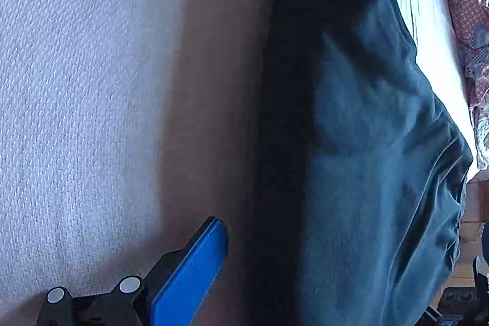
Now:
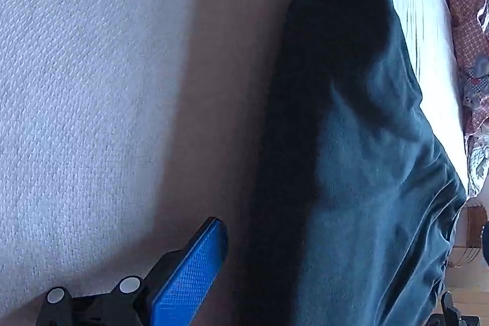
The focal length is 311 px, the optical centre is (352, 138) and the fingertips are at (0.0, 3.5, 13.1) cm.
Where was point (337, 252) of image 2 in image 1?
[342, 202]
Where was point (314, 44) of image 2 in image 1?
[305, 2]
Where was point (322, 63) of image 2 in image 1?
[314, 16]
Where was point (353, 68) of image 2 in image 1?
[344, 15]
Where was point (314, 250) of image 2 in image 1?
[317, 196]
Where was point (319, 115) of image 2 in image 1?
[314, 63]
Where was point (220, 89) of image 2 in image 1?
[216, 61]
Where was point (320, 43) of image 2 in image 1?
[311, 1]
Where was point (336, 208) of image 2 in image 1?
[339, 154]
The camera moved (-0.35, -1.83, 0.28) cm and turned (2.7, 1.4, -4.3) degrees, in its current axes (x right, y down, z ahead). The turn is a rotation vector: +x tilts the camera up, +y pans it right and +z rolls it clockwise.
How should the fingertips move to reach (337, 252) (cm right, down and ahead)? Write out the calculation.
In image 1: (342, 202)
Lens distortion: too large to triangulate
Estimated depth ≈ 14.1 cm
Right of the camera ≈ -0.7 cm
Down from the camera ≈ 5.4 cm
Offset = (right, down, depth) - fingertips = (-0.7, 5.4, 14.1) - (0.0, 3.5, 13.1) = (-0.7, 1.9, 1.0) cm
Between the fingers? no
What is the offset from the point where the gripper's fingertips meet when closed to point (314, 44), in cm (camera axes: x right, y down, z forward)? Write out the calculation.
In image 1: (305, 2)
Lens distortion: too large to triangulate
Estimated depth ≈ 14.3 cm
Right of the camera ≈ -1.8 cm
Down from the camera ≈ -4.5 cm
Offset = (right, down, depth) - fingertips = (-1.8, -4.5, 14.3) - (0.0, 3.5, 13.1) = (-1.8, -8.0, 1.2) cm
Between the fingers? no
